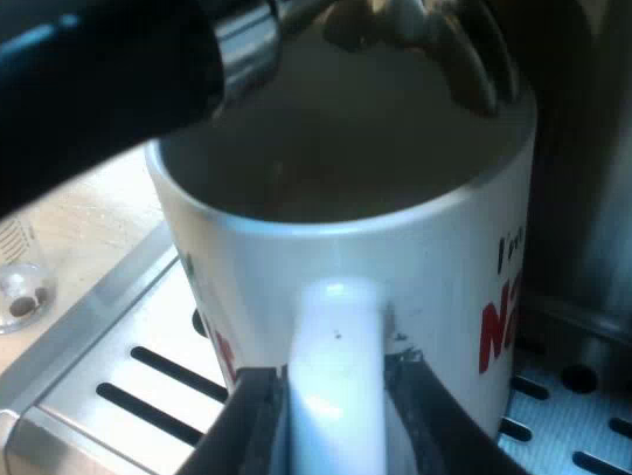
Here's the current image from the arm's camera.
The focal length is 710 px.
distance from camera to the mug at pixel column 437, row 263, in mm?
approximately 144 mm
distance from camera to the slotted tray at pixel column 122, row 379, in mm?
approximately 218 mm
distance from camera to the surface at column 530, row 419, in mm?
approximately 207 mm
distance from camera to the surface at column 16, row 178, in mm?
approximately 86 mm
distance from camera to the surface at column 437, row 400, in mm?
approximately 94 mm
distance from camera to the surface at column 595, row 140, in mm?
approximately 193 mm
